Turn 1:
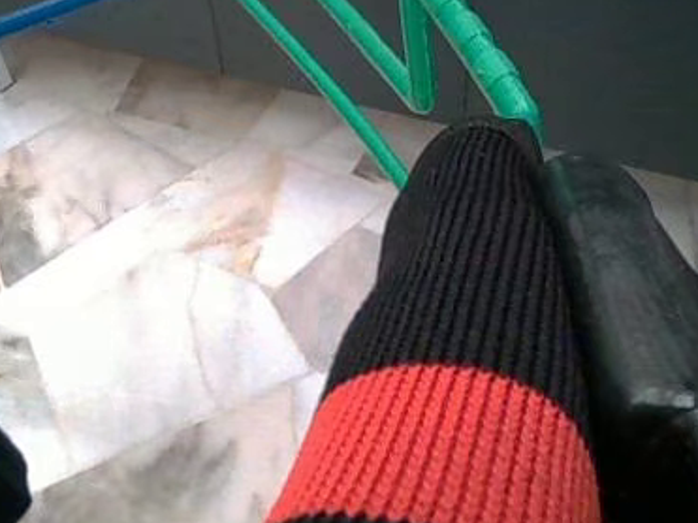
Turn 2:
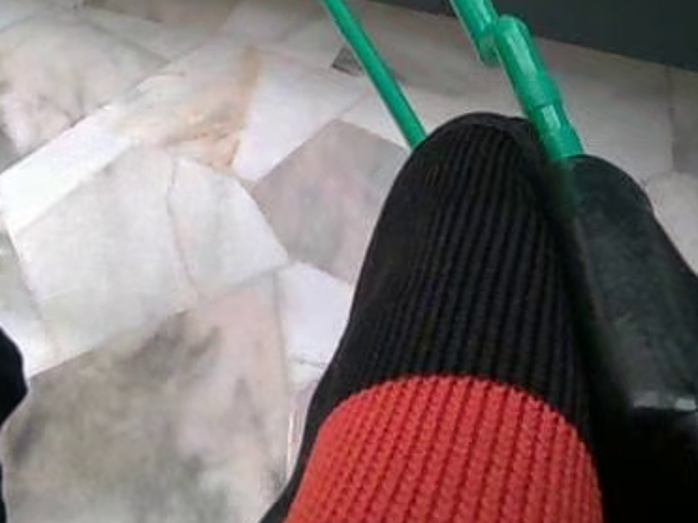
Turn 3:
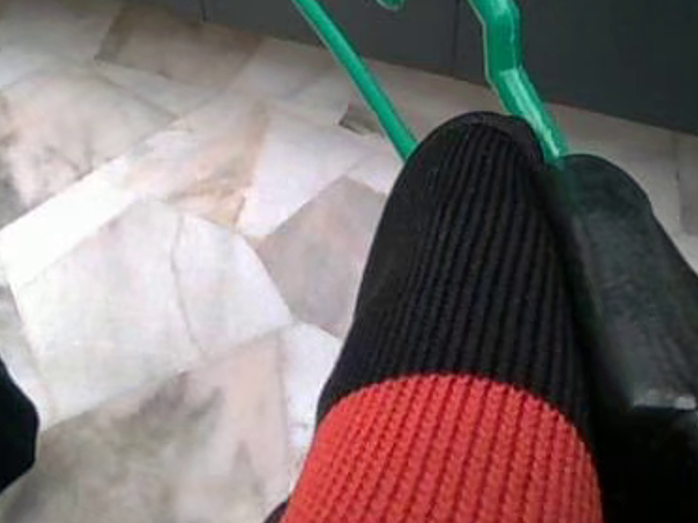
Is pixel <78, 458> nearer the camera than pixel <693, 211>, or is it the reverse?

pixel <78, 458>

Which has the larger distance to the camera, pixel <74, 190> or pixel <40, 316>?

pixel <74, 190>

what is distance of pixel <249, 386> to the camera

0.942 m

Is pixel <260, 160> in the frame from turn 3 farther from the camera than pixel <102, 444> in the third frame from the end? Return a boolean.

true

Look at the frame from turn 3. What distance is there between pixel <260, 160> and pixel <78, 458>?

0.526 m

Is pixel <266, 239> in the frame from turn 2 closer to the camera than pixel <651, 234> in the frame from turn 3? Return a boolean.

false

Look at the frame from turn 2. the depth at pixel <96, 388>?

0.921 m

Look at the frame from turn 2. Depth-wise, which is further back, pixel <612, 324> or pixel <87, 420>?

pixel <87, 420>

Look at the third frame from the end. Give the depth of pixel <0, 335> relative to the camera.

1.078 m

